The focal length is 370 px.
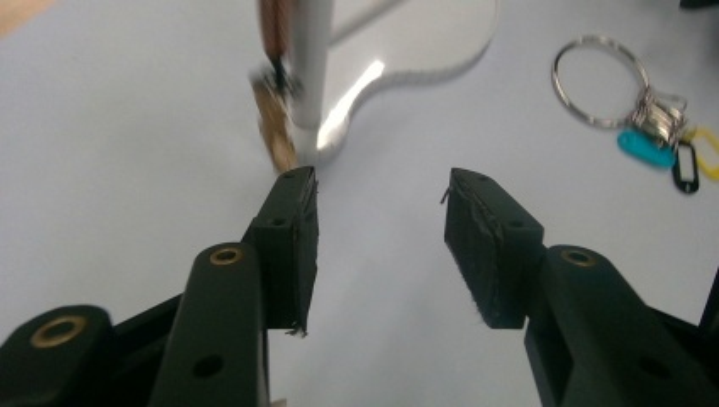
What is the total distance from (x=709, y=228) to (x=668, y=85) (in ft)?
0.43

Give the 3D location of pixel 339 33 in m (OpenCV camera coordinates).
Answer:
(-0.015, -0.126, 0.270)

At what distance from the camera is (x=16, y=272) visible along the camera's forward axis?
206mm

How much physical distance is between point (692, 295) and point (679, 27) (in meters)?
0.26

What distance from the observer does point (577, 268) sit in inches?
2.77

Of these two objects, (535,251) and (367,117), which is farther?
(367,117)

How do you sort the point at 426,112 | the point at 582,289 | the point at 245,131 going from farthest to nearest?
the point at 426,112
the point at 245,131
the point at 582,289

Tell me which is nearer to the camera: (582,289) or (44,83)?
(582,289)

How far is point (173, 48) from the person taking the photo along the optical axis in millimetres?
258

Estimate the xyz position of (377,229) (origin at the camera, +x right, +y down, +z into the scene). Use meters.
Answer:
(0.012, 0.017, 0.248)

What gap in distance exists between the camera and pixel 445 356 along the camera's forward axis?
233 millimetres

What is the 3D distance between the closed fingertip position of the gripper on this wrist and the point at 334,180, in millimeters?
146

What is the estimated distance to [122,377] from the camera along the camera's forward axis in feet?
0.20

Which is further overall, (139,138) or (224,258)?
(139,138)

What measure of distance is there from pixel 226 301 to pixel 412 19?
0.28 meters

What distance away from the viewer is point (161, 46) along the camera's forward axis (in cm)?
25.7

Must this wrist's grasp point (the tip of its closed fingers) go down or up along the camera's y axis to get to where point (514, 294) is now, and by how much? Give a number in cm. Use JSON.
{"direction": "down", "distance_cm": 2.5}

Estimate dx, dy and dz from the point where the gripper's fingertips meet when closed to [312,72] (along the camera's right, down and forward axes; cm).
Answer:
(-2.9, -6.5, 8.7)

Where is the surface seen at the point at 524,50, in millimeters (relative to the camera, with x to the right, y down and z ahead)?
(141, -131, 311)

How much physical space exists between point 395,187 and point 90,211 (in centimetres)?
19.2

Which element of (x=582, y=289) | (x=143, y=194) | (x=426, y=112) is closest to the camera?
(x=582, y=289)

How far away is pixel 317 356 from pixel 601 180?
252mm

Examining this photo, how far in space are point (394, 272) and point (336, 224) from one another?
4.9 cm

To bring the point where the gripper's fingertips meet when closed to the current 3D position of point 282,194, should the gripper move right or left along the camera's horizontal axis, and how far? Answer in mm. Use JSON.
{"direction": "left", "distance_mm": 25}

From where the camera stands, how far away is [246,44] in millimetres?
269

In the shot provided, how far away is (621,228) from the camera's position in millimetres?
280

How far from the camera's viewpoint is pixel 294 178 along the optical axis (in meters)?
0.10
